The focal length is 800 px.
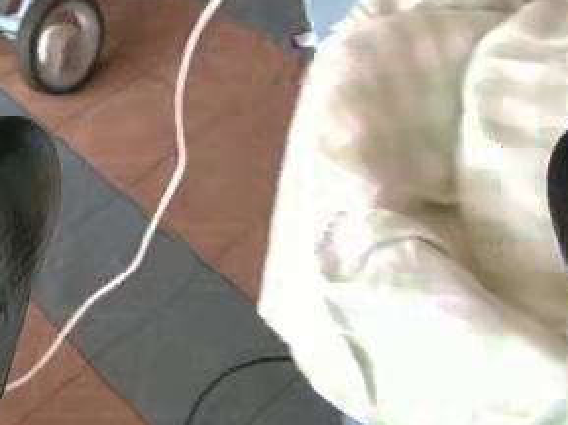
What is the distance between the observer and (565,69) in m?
0.327

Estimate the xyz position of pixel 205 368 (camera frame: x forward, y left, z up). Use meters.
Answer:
(0.936, 0.091, -0.177)

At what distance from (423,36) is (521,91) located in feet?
0.180

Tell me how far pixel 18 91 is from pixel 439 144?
1.013m

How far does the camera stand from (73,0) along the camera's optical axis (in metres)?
1.121

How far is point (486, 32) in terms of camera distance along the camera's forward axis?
0.367m

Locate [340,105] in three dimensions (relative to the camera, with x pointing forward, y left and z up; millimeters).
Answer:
(321, -23, 44)

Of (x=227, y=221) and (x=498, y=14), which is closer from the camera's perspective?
(x=498, y=14)

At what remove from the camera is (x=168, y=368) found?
938mm

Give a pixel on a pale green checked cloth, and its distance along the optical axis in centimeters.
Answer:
(468, 215), 29.8 centimeters

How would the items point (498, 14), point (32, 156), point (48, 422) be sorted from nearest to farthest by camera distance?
1. point (32, 156)
2. point (498, 14)
3. point (48, 422)

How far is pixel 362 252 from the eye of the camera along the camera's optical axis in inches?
11.32

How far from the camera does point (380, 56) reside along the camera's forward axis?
341 millimetres

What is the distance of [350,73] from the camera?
333mm

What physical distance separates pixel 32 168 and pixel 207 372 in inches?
33.94

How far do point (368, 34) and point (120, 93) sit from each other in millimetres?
882

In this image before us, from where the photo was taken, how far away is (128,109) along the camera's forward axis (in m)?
1.160

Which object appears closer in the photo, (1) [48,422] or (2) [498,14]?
(2) [498,14]
